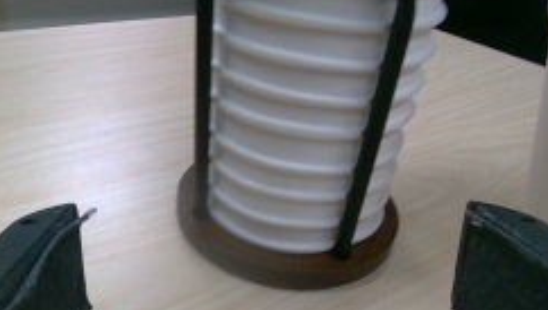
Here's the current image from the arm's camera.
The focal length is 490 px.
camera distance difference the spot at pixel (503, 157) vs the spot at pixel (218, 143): 6 in
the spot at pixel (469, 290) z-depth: 4 in
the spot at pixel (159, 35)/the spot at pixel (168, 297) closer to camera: the spot at pixel (168, 297)
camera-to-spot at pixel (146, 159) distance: 11 in
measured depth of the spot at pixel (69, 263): 3 in
